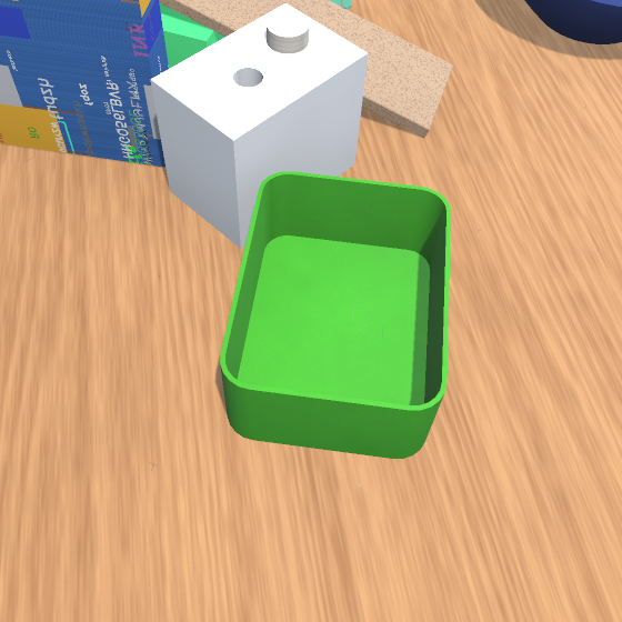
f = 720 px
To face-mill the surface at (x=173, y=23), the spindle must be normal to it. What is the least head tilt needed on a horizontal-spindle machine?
90 degrees
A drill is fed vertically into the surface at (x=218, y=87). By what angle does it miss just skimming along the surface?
90 degrees
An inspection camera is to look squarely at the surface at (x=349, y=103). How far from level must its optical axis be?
0 degrees
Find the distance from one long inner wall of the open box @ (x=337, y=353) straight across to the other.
3 inches
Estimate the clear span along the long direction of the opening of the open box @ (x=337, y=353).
4 inches
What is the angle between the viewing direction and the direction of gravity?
34 degrees
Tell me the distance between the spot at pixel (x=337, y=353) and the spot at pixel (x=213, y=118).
5 inches
